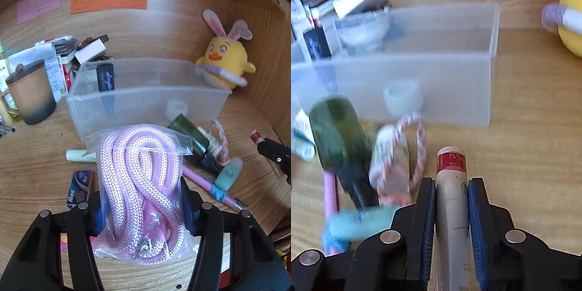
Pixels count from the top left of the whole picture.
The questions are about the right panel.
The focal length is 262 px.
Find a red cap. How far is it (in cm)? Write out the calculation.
Pixel: (451, 161)
Endpoints: (437, 159), (466, 160)
Size in pixels = √((466 - 437)² + (160 - 159)²) = 29 px
Physical size ≈ 1.4 cm
Distance from the camera = focal length · physical size / size in pixels = 262 · 1.4 / 29 = 12.6 cm
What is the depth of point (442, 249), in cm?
9.6
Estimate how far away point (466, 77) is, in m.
0.204
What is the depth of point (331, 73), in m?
0.227
